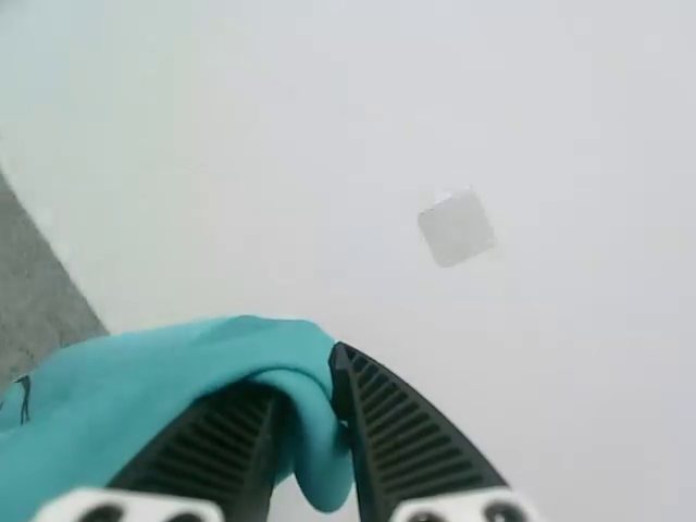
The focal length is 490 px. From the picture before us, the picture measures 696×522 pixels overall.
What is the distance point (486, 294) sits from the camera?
479mm

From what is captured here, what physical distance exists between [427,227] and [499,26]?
199mm

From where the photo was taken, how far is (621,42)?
1.475 ft

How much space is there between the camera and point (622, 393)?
46.6 centimetres

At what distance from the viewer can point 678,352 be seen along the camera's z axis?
0.455 metres

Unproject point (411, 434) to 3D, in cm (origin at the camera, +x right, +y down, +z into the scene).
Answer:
(1.1, 3.4, 9.5)

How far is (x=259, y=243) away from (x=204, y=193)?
2.80 inches

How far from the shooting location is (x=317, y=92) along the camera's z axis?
1.574ft

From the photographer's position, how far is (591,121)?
0.466 m

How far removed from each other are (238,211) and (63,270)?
0.623 feet

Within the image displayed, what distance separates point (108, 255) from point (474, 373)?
388 millimetres

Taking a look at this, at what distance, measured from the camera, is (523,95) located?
47.0cm

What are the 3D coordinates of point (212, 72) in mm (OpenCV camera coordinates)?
(-137, -180, 467)

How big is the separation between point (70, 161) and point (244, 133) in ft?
0.580

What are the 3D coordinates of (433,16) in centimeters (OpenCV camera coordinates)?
(7.2, -23.2, 46.7)

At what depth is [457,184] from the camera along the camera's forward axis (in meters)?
0.486

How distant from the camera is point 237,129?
480mm

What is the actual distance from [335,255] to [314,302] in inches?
2.09
